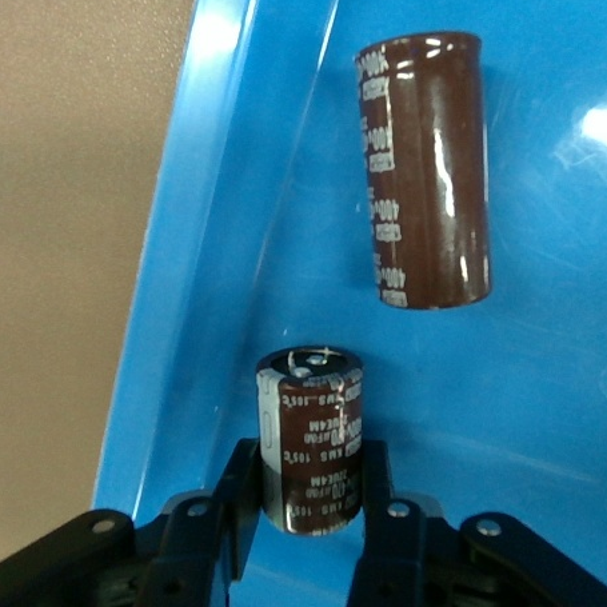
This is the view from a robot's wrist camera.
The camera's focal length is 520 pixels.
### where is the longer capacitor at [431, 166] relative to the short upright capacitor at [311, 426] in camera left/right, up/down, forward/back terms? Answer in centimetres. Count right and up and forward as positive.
2.8, 6.2, -1.9

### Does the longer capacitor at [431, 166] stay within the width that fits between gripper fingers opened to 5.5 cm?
yes

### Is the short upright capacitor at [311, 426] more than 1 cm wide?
yes

